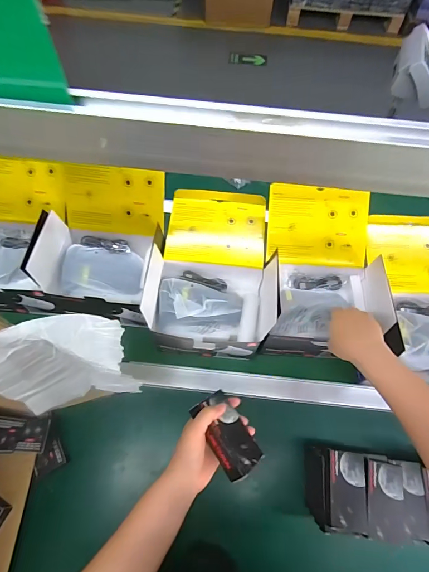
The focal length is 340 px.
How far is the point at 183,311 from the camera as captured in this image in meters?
0.63

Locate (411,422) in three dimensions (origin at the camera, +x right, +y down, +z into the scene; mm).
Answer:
(234, 162, 398)

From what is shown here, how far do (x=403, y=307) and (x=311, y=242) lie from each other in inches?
9.35

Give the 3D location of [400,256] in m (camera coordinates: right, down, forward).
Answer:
(0.381, -0.060, 0.685)

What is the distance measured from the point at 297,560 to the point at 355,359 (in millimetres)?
505

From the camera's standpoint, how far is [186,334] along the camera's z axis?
66.2cm

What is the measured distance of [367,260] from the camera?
2.233ft

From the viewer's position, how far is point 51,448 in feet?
1.96

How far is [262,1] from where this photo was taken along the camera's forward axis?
2.17 metres

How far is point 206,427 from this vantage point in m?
0.43

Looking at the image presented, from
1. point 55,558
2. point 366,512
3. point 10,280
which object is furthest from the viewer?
point 10,280

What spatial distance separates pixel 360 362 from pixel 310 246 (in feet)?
0.93

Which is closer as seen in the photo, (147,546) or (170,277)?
(147,546)

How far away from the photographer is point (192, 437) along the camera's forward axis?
0.42 m

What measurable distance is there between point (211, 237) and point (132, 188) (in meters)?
0.18

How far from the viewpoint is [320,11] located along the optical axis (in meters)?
2.22

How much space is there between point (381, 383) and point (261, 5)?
2638 millimetres

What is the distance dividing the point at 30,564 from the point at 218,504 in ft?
1.23

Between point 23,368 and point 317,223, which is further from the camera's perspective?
point 317,223

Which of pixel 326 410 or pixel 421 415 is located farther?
pixel 326 410

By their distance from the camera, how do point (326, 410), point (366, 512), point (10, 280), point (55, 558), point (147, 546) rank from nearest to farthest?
point (147, 546) < point (366, 512) < point (55, 558) < point (10, 280) < point (326, 410)

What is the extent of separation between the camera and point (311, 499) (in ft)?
1.90

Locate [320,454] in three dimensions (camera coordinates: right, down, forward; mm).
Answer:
(179, 283, 565)
